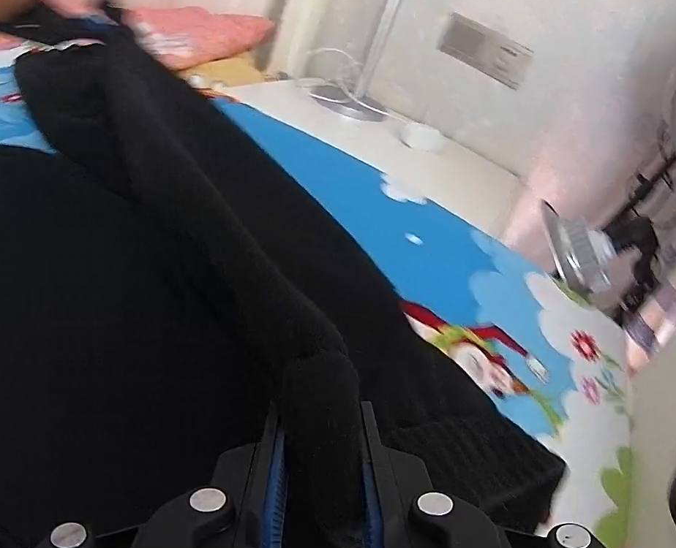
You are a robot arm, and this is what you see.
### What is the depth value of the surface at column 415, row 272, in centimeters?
38.4 cm

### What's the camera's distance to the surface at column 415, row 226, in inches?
17.7 in

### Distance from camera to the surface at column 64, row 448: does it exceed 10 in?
No

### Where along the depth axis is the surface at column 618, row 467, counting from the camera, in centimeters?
27.1 cm

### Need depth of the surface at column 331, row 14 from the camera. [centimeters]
86.8 cm

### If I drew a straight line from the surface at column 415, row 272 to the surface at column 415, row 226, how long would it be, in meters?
0.081 m

